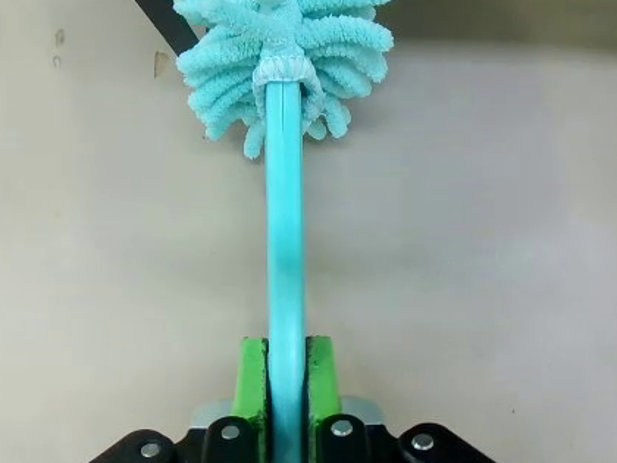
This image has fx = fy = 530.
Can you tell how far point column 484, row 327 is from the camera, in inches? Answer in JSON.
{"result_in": 8}
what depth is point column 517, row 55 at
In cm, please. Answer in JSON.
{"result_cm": 22}
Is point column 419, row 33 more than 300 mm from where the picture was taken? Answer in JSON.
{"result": false}
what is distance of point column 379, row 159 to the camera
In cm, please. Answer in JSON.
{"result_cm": 22}
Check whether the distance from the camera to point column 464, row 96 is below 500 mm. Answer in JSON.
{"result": true}
